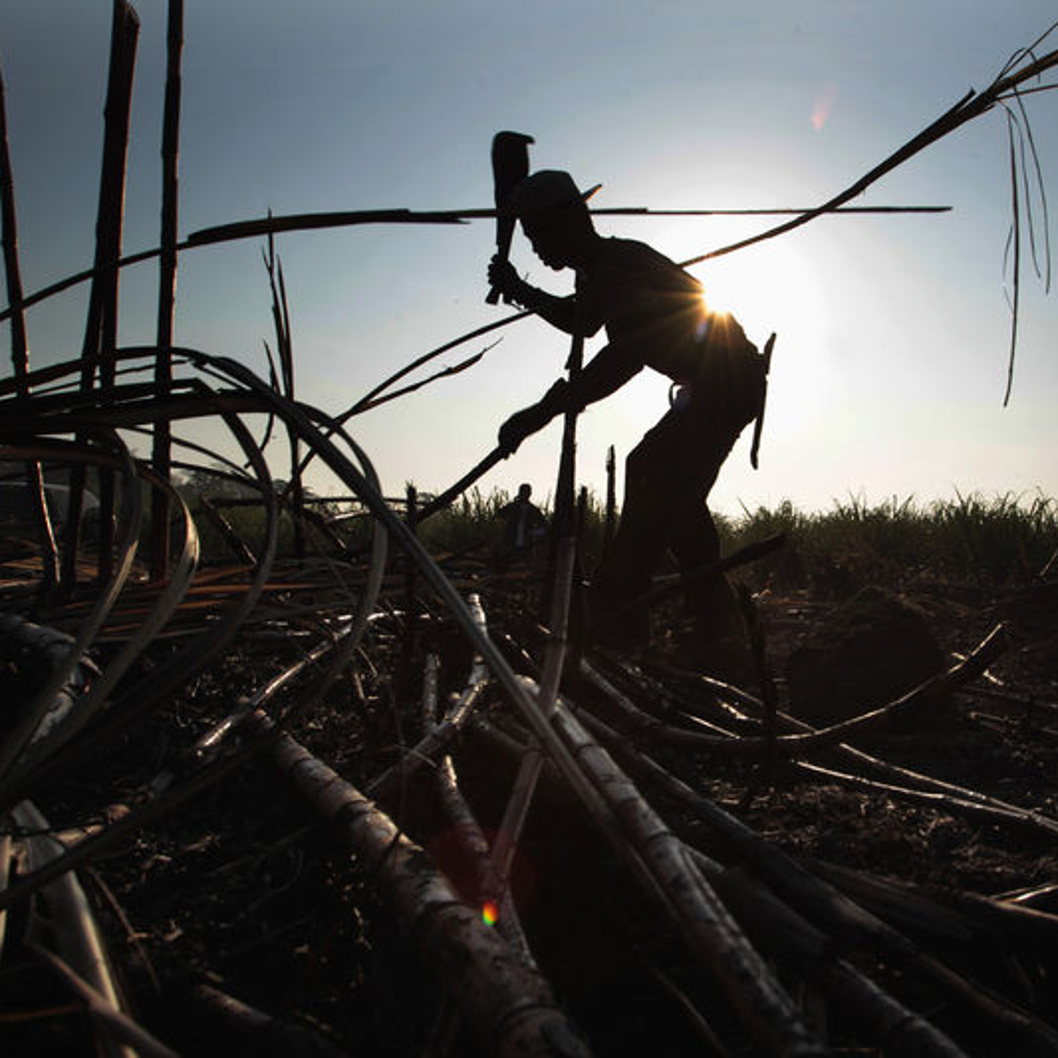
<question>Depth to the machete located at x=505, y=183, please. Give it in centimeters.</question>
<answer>264.0 cm.</answer>
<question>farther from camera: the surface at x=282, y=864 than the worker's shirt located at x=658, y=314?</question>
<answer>No</answer>
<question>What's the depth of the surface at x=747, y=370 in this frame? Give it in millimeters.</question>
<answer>It's roughly 2605 mm from the lens.</answer>
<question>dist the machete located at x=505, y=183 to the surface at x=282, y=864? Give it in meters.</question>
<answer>Around 2.055 m.</answer>
